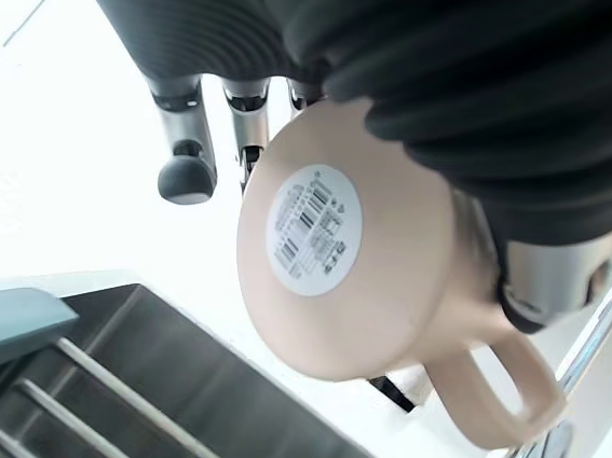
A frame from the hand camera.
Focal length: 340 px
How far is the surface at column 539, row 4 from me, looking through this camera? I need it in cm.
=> 4.2 centimetres.
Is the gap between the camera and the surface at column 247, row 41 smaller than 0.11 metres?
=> Yes.
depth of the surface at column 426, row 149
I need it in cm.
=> 6.1 centimetres.
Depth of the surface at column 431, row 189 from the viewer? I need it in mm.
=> 75 millimetres.
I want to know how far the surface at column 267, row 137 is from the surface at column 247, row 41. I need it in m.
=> 0.071 metres.
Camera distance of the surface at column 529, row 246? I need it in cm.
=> 6.6 centimetres.
